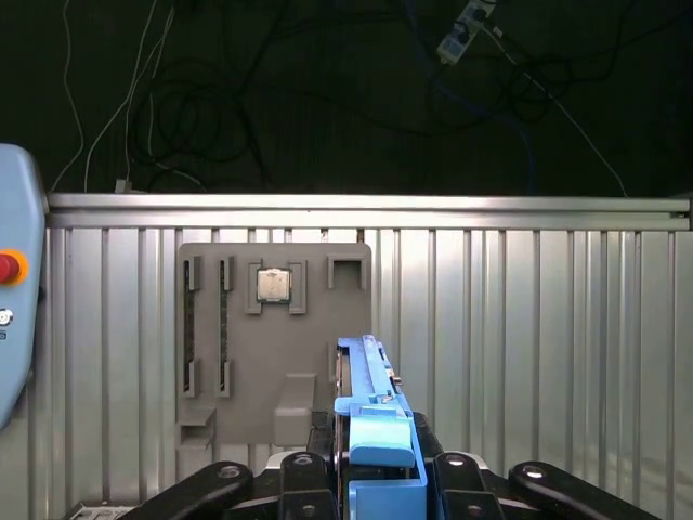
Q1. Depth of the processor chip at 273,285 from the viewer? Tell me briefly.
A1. 45.0 cm.

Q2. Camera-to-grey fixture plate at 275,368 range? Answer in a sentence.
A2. Its depth is about 46.2 cm.

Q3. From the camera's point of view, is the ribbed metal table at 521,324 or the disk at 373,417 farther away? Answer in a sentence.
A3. The ribbed metal table is farther.

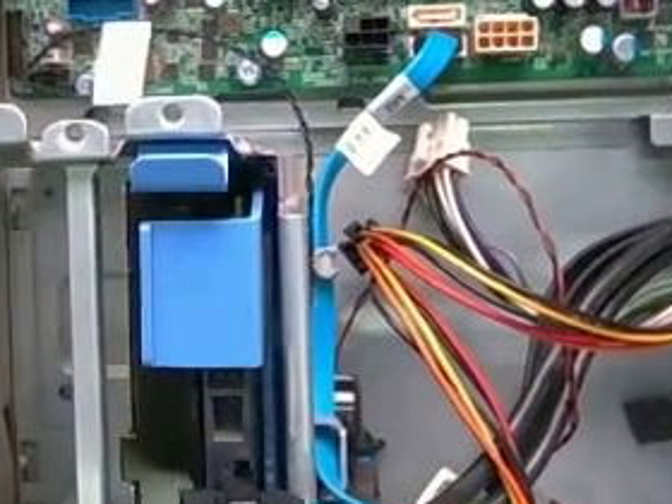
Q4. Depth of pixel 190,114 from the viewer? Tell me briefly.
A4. 16.3 cm.

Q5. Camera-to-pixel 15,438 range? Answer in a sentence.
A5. Its depth is about 32.0 cm.

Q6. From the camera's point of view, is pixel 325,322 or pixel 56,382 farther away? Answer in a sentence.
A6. Pixel 56,382 is farther.

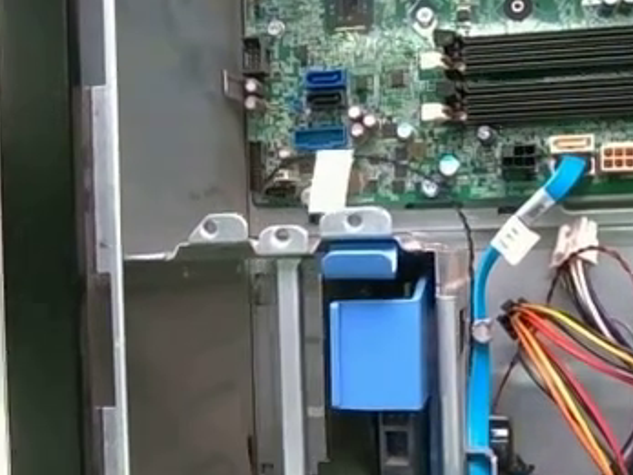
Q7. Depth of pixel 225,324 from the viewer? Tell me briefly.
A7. 30.6 cm.

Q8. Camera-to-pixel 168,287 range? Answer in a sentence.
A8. Its depth is about 25.2 cm.

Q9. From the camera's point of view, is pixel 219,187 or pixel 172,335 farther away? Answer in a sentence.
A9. Pixel 219,187 is farther.

